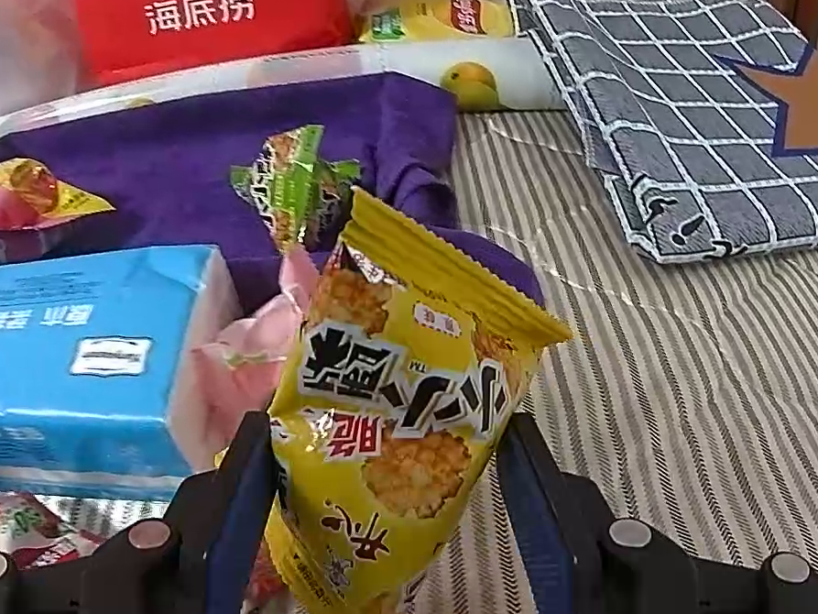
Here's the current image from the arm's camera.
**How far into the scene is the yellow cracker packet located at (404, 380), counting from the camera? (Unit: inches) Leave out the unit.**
3.8

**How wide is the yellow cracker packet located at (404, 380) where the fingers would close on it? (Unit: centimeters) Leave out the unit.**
4.0

